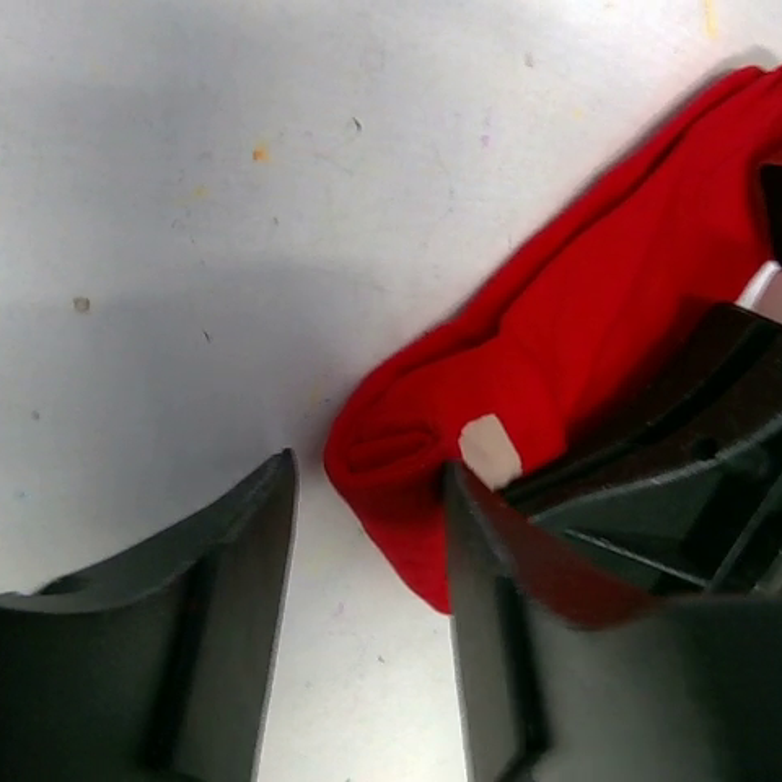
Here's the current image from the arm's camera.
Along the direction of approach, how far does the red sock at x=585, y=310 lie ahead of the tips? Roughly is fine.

6cm

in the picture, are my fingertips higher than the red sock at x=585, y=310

no

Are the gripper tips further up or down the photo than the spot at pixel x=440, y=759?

up

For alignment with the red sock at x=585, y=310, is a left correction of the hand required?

no

